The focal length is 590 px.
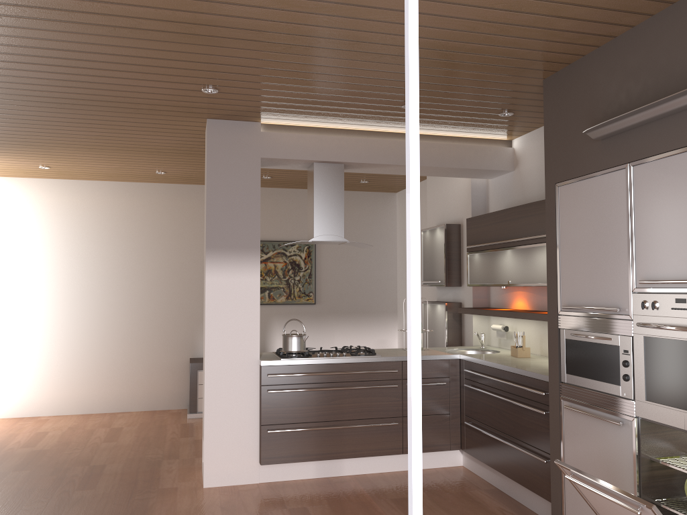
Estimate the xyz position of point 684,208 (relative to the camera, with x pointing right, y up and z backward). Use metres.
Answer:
(1.48, 0.21, -2.58)

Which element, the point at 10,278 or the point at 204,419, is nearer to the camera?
the point at 204,419

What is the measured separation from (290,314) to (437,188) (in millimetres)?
2505

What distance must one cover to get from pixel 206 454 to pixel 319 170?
2.30 metres

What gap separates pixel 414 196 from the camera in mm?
1142

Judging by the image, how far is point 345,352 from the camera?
15.0 ft

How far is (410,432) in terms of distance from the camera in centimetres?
113

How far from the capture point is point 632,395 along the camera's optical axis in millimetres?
2866

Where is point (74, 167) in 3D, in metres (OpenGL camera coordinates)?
(-2.82, 0.94, -6.23)

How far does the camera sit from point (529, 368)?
12.9 ft

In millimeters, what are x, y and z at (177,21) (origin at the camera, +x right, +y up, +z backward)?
(-785, 1115, -2814)

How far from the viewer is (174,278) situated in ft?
23.4

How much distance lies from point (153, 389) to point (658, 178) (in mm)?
5974

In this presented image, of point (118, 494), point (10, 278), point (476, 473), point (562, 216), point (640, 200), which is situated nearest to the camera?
point (640, 200)

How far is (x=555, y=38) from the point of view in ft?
9.89

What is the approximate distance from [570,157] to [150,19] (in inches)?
91.3

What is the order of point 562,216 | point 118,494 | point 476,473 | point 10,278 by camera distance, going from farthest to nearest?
point 10,278, point 476,473, point 118,494, point 562,216

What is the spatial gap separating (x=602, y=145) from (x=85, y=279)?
5823 millimetres

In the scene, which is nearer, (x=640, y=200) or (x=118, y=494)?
(x=640, y=200)

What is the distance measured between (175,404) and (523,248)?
183 inches

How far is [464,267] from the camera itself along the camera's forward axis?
5614 millimetres

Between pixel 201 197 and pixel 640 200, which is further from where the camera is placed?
pixel 201 197

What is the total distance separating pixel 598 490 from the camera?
244 cm
